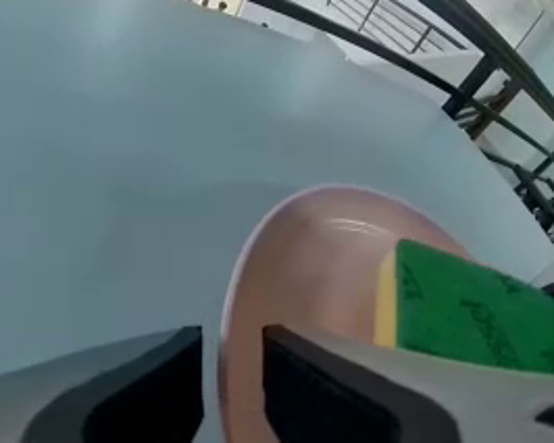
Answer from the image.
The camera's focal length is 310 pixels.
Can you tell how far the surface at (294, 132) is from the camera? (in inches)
It's roughly 12.9 inches from the lens.
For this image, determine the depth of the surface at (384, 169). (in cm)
Close to 38.0 centimetres.
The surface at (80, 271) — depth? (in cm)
About 14.1 centimetres.
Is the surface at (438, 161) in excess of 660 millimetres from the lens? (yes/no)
No.
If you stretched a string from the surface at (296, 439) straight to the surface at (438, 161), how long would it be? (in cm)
Just about 51.7 centimetres.
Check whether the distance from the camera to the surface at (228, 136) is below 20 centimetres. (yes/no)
No.
